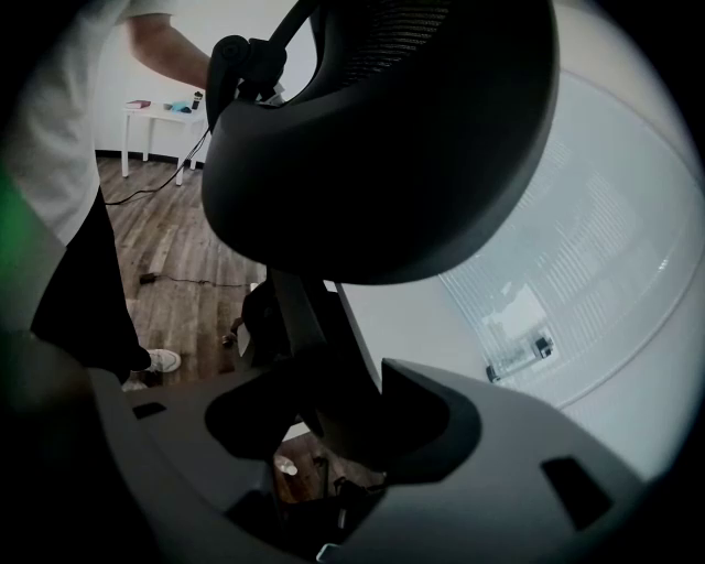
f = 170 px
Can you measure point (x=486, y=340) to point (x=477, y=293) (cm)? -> 19.4cm
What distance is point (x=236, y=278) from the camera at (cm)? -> 110.2cm
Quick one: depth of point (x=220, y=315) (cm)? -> 88.3cm
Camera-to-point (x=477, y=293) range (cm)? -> 57.9cm
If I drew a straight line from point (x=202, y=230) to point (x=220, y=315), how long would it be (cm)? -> 82.9cm
